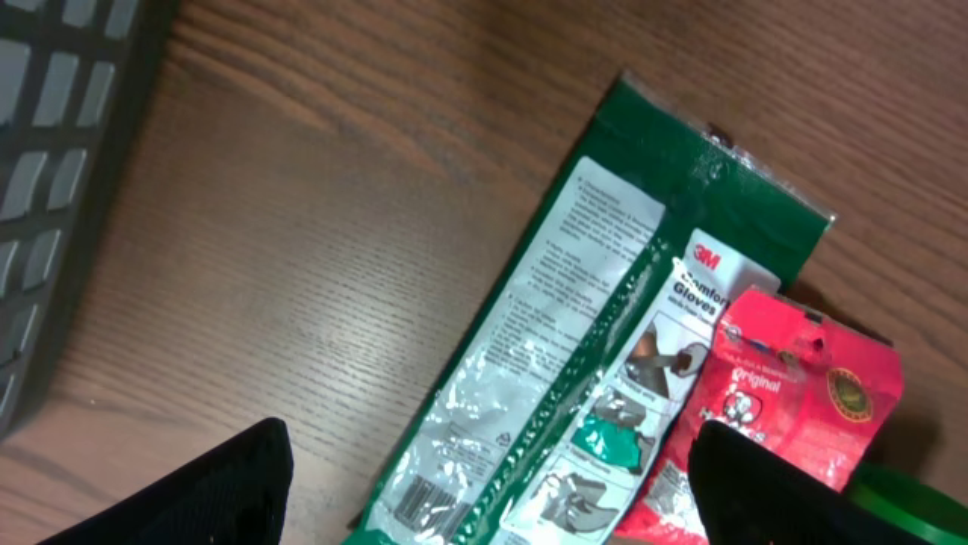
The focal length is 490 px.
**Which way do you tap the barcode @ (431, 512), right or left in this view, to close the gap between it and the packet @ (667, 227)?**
right

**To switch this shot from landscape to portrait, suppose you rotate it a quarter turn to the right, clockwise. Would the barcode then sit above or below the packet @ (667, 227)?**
above

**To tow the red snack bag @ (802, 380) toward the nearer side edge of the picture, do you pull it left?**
no

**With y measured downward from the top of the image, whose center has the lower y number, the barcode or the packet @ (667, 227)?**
the packet

